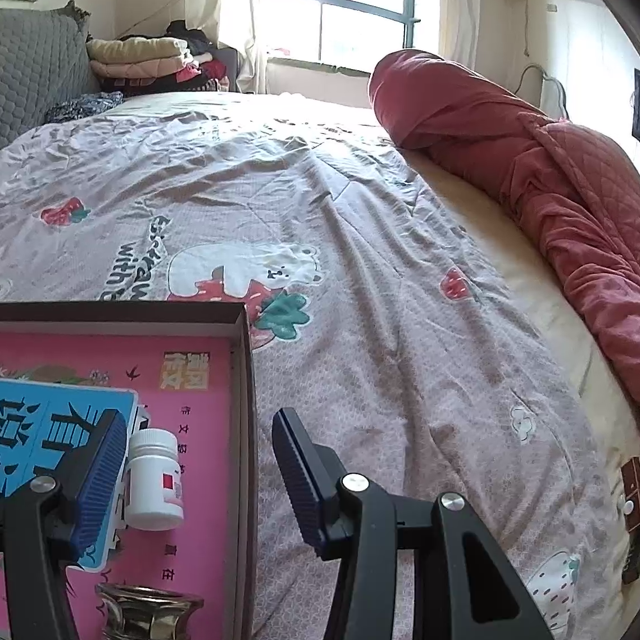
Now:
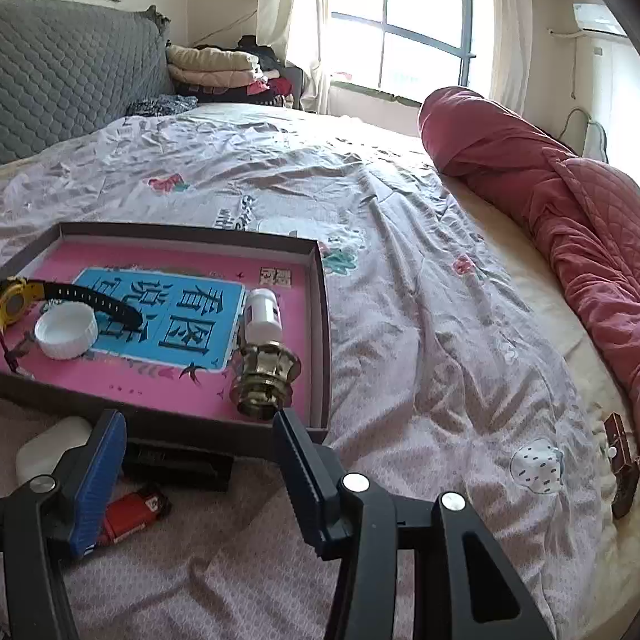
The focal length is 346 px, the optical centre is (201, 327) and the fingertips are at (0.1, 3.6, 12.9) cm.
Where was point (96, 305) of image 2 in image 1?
out of view
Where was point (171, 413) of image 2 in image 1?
out of view
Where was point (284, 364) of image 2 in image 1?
[169, 619]
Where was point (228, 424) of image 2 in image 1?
out of view
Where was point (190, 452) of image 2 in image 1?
out of view
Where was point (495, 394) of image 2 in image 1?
[507, 505]
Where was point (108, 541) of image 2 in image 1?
out of view
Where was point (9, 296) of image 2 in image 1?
out of view
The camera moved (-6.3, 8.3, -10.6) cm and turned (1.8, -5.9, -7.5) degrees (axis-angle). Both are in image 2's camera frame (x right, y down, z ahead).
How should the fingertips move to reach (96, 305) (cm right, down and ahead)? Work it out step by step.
In image 1: out of view, so can't triangulate
Depth by eye ≈ 28.1 cm
Right of the camera ≈ -8.9 cm
Down from the camera ≈ -1.8 cm
From the fingertips = (right, down, depth) - fingertips = (-8.9, -1.8, 28.1) - (0.1, 3.6, 12.9) = (-9.0, -5.4, 15.2) cm
Would closing now pinch that exact spot? no
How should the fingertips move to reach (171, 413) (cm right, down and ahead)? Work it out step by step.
In image 1: out of view, so can't triangulate
Depth by eye ≈ 17.5 cm
Right of the camera = (x - centre x) · depth / focal length = (171 - 201) · 17.5 / 346 = -1.5 cm
Down from the camera = (y - centre y) · depth / focal length = (413 - 327) · 17.5 / 346 = 4.3 cm
From the fingertips = (right, down, depth) - fingertips = (-1.5, 4.3, 17.5) - (0.1, 3.6, 12.9) = (-1.6, 0.7, 4.6) cm
Would closing now pinch that exact spot? no
